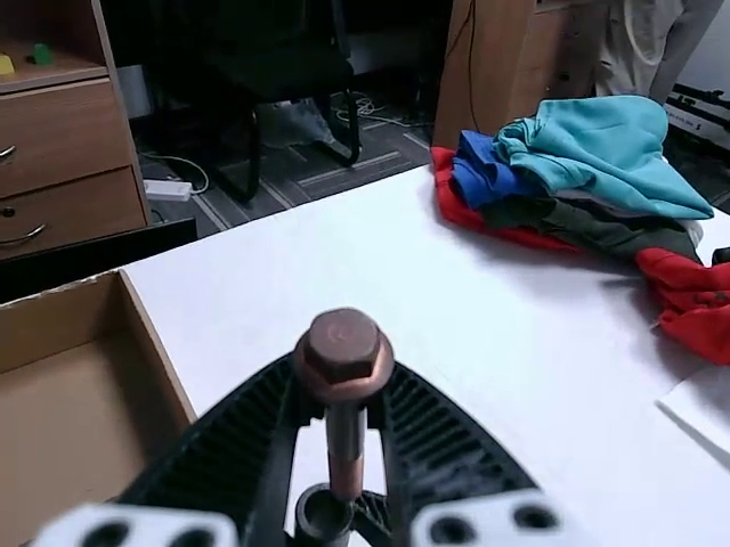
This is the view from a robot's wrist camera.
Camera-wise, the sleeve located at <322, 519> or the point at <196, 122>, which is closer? sleeve located at <322, 519>
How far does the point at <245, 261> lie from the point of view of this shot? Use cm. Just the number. 44.2
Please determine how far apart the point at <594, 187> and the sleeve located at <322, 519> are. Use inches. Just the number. 14.2
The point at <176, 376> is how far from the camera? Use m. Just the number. 0.282
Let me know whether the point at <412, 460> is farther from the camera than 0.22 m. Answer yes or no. no
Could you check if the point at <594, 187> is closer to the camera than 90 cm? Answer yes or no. yes
